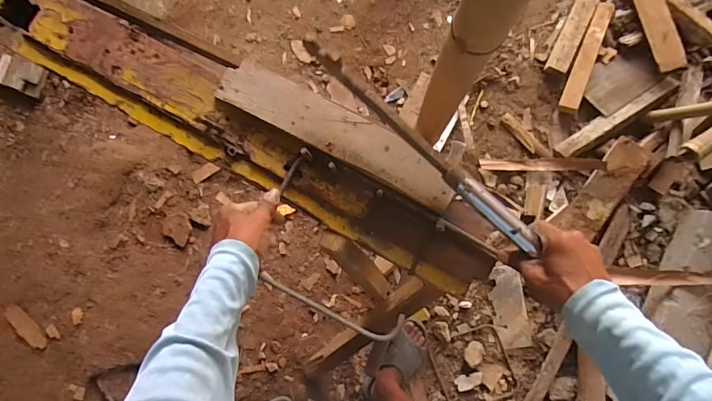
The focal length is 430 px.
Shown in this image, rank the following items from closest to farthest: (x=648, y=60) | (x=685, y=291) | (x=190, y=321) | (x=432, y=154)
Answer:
(x=190, y=321), (x=432, y=154), (x=685, y=291), (x=648, y=60)

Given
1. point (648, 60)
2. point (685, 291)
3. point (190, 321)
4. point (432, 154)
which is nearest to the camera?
point (190, 321)

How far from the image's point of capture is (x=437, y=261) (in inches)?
21.34

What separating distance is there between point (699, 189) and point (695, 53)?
413 millimetres

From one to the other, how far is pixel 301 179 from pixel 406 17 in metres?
1.07

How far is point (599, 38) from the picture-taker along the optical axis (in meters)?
1.31

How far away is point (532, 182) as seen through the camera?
4.281ft

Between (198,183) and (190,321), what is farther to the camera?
(198,183)

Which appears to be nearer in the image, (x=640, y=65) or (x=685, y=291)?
(x=685, y=291)

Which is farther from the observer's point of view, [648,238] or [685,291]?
[648,238]

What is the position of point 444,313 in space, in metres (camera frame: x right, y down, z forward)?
(0.268, 0.341, 1.289)

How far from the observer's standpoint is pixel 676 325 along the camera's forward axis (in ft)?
3.76

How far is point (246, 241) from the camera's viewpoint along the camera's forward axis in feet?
1.57

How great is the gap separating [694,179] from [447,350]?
887mm

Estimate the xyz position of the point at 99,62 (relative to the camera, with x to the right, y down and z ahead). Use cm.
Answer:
(-35.9, -19.2, 59.8)

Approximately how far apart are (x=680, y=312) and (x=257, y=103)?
4.047 ft

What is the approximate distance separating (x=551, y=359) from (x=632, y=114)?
2.484 ft

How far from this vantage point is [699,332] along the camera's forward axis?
44.47 inches

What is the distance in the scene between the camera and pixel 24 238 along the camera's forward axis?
4.522 feet

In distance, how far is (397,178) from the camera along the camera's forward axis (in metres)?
0.53

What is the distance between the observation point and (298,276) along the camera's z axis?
52.81 inches

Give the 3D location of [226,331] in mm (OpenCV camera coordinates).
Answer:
(-127, 129, 421)

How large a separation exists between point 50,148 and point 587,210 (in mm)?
1677
